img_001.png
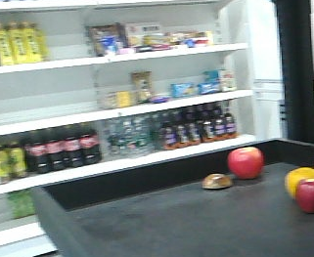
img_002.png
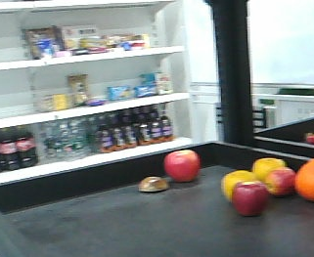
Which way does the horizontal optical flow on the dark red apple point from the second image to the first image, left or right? right
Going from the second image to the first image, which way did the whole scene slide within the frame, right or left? right
